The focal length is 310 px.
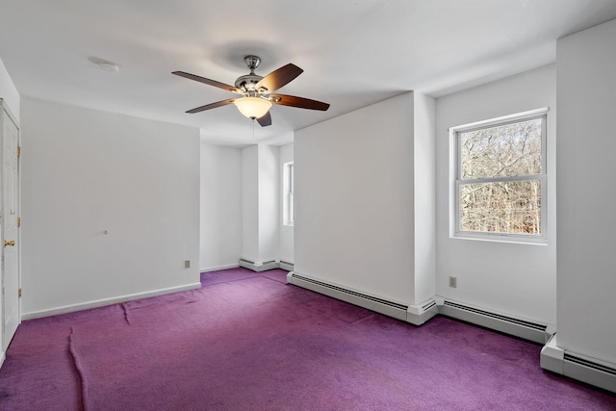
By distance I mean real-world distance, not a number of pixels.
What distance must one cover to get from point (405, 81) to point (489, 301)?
7.93ft

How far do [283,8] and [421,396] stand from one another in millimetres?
2675

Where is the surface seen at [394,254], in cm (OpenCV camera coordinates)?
(99, 56, 350)

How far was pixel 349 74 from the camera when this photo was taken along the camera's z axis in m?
2.85

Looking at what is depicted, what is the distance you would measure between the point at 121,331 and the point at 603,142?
4.41m

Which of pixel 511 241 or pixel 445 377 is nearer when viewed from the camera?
pixel 445 377

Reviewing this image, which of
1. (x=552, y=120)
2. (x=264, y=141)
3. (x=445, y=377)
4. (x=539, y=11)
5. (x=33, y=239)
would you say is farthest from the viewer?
(x=264, y=141)

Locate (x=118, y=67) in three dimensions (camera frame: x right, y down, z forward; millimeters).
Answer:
(-1648, -1200, 2664)

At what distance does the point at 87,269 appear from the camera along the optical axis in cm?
379

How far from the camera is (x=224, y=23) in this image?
6.63ft

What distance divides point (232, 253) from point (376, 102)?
4097mm

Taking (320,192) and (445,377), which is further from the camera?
(320,192)

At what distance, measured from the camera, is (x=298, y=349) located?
2719 mm

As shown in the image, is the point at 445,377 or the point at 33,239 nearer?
the point at 445,377

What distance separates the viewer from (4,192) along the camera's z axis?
8.46 feet

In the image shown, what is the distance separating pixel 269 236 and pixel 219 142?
2021 millimetres

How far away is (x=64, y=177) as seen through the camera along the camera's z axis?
364cm

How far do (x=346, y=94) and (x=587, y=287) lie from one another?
2663mm

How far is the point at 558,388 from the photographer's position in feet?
6.99

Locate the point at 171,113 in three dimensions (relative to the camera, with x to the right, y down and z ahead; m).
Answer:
(-1.76, -1.20, 3.96)

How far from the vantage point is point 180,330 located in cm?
313

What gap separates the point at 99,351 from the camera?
8.80ft

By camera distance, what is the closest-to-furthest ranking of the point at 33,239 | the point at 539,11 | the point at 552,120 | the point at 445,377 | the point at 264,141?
the point at 539,11 → the point at 445,377 → the point at 552,120 → the point at 33,239 → the point at 264,141
